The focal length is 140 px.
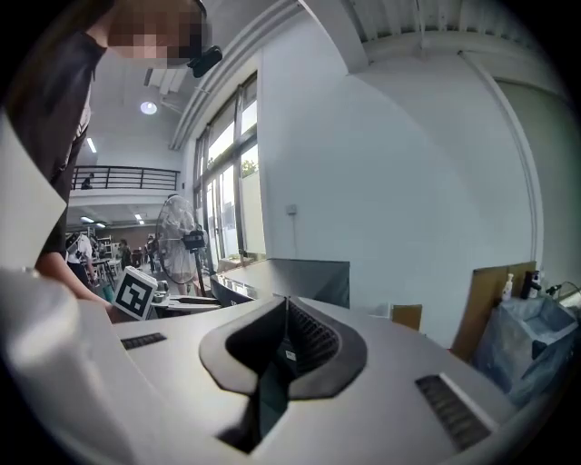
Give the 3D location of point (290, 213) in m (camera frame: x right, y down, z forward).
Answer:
(-0.020, -0.158, 1.211)

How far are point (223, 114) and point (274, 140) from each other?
2869 millimetres

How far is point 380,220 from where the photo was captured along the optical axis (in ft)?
2.619

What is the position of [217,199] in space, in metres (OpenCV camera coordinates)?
(-1.607, -0.687, 2.671)

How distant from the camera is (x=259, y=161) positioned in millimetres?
1391

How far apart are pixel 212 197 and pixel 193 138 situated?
2876 millimetres

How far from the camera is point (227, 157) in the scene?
2.278m

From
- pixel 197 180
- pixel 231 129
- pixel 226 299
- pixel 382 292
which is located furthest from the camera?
pixel 197 180

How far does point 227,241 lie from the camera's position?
8.355ft

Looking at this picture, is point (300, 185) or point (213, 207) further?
point (213, 207)

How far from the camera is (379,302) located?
82.3 centimetres

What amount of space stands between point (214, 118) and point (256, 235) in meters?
3.790

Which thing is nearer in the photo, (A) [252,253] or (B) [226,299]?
(B) [226,299]

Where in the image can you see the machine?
(294,275)

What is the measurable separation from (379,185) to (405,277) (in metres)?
0.617

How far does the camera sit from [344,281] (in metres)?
0.609

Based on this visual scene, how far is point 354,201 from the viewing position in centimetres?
88.7

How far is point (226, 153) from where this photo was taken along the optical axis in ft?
7.408
